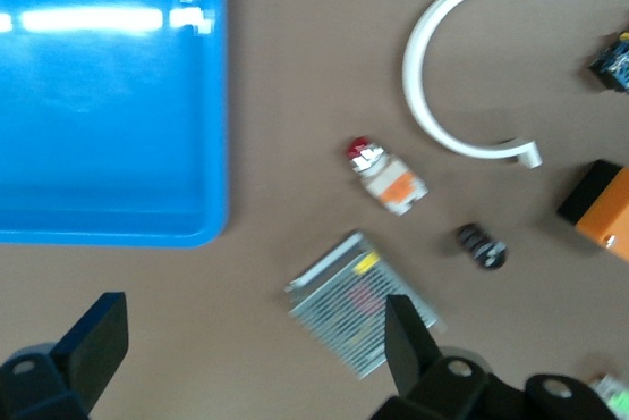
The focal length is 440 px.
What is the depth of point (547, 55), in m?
0.407
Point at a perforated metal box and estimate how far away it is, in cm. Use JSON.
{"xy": [339, 295], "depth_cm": 42.5}
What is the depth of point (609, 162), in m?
0.422
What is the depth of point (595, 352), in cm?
49.1
